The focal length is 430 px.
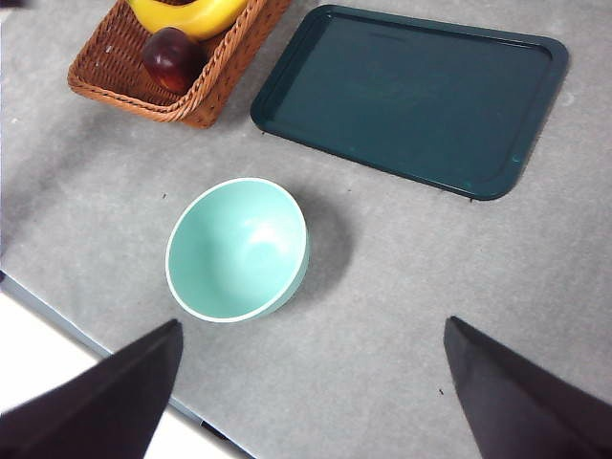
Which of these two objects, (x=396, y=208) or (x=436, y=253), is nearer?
(x=436, y=253)

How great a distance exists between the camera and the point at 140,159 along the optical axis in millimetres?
481

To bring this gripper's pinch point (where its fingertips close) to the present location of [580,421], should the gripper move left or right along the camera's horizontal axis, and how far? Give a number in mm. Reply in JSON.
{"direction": "right", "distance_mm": 43}

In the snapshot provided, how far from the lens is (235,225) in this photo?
0.38 meters

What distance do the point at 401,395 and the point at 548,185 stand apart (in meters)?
0.20

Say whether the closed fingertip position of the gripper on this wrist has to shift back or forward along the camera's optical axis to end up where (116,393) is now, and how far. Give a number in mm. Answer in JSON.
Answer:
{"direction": "back", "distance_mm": 35}

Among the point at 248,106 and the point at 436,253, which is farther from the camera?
the point at 248,106

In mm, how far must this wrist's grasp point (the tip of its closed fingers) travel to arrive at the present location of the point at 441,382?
220

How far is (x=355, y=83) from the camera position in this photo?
1.402 feet

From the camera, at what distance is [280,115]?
0.44 metres

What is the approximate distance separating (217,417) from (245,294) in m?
0.10

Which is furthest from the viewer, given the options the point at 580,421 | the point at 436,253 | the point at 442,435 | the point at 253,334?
the point at 253,334

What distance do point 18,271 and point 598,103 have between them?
1.913 ft

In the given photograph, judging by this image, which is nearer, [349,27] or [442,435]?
[442,435]

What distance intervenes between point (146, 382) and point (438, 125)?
34.2 cm

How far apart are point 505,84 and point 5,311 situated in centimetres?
54.0

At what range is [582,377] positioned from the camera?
28.3 centimetres

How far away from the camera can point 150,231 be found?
0.44 metres

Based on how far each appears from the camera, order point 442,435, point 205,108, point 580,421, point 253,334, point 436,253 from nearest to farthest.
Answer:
1. point 580,421
2. point 442,435
3. point 436,253
4. point 253,334
5. point 205,108

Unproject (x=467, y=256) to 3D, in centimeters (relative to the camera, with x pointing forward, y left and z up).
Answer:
(33.5, -11.9, -2.2)

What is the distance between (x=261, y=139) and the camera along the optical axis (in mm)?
441

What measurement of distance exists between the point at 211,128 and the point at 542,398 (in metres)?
0.44

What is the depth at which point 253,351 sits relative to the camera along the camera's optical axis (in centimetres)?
35.9

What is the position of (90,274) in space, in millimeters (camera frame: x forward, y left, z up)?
(440, 227, -47)

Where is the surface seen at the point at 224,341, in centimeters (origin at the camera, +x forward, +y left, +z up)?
(37.1, 7.7, -9.8)

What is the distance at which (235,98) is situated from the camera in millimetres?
474

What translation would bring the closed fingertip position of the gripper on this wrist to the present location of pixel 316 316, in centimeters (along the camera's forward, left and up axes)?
(23.1, -0.1, -4.3)
